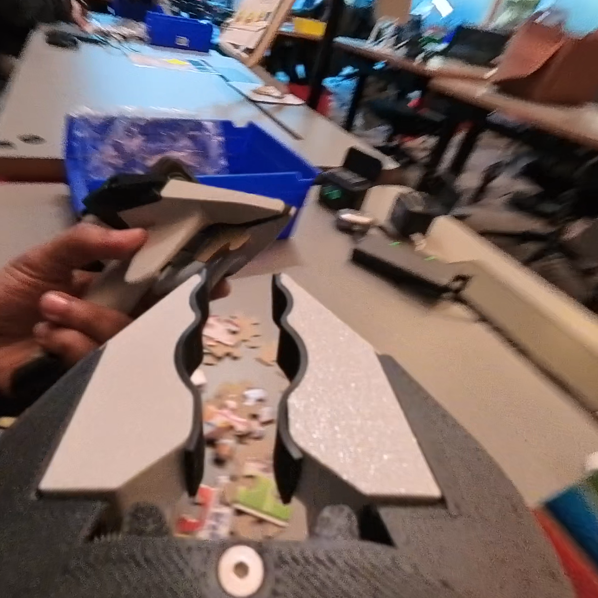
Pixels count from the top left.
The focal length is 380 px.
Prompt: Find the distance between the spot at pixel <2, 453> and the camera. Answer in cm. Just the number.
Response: 6.0

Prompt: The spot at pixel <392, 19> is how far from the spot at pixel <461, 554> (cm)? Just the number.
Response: 298.5

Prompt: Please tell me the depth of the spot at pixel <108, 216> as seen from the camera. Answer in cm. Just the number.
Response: 20.3

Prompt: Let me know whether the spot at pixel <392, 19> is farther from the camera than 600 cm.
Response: no

